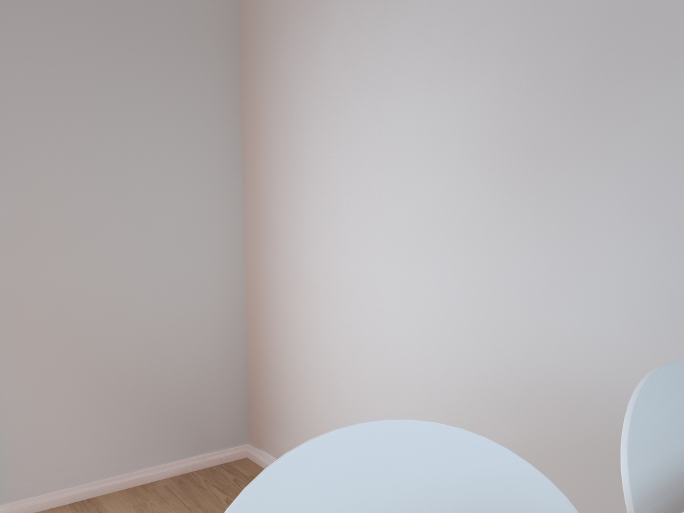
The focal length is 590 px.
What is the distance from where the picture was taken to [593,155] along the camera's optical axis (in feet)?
4.45

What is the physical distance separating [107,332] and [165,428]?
510 mm

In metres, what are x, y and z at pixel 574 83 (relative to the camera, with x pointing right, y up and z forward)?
(0.59, 0.39, 1.39)

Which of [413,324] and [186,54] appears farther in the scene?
[186,54]

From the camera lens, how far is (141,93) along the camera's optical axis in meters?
2.52

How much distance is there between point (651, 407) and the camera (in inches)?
32.1

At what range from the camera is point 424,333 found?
183 cm

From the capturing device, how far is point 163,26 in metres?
2.57

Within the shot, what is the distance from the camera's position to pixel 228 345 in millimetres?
2775

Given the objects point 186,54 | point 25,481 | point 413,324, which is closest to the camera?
point 413,324

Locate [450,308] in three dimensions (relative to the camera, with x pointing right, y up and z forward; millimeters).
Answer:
(370, -171, 1736)

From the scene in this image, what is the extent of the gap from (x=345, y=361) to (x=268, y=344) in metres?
0.58

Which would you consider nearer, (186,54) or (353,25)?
(353,25)

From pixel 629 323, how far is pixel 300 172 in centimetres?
141

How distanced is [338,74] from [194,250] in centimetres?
104

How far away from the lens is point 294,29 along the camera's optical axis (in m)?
2.38

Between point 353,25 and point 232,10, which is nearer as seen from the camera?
point 353,25

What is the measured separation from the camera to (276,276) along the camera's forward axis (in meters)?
2.57

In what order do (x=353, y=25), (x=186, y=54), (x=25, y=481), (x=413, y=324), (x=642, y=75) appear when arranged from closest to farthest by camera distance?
(x=642, y=75) → (x=413, y=324) → (x=353, y=25) → (x=25, y=481) → (x=186, y=54)

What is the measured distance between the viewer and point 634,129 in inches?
50.2

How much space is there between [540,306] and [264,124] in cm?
155

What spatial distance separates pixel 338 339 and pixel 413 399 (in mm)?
418

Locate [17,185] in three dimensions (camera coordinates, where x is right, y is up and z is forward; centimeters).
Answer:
(-117, 25, 226)
